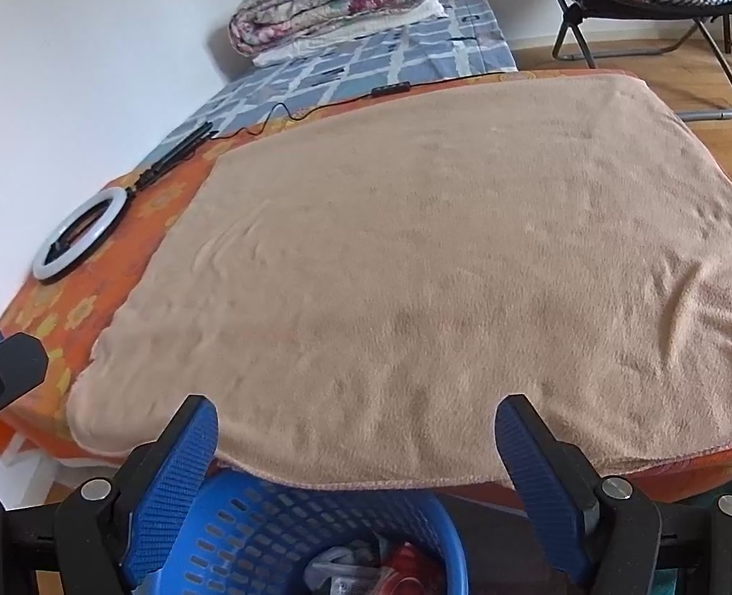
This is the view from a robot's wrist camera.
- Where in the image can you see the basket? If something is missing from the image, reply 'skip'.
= (224, 586)
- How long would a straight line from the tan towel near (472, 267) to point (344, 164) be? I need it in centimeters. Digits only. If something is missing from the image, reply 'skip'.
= 25.6
